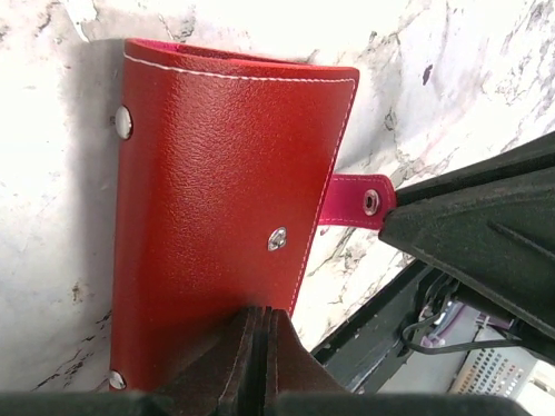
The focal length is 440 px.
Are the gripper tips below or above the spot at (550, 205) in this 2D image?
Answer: below
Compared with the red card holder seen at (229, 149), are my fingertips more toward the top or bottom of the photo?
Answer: bottom
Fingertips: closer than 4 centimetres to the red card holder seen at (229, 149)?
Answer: no
